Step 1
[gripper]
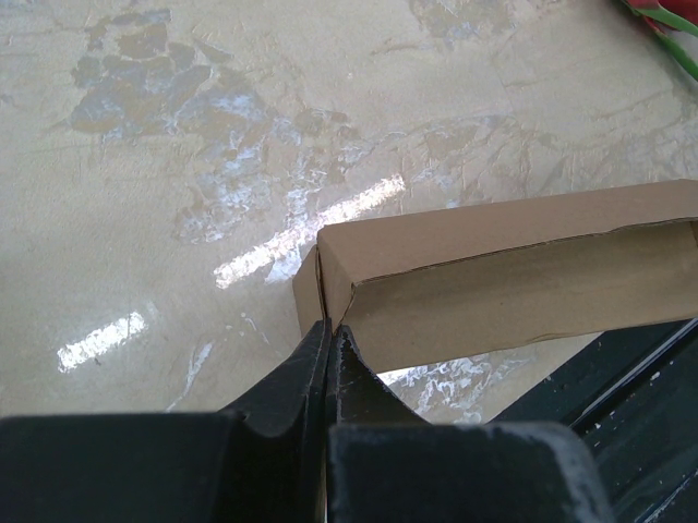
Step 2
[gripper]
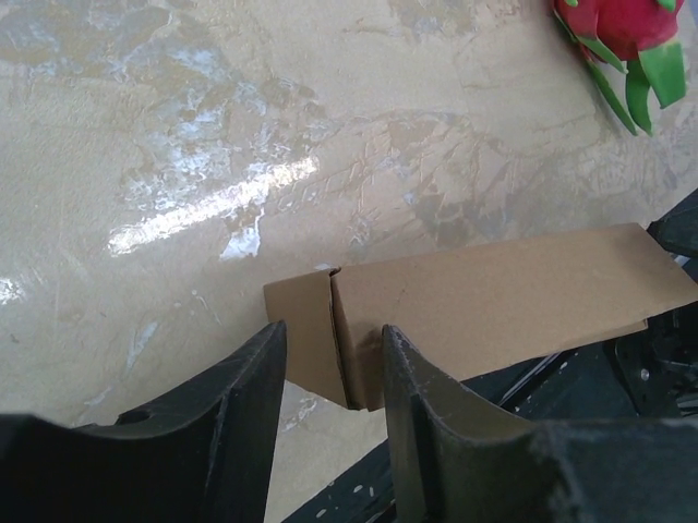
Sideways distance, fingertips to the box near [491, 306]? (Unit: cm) Right 6 centimetres.
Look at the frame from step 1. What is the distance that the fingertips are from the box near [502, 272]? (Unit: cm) Approximately 8 centimetres.
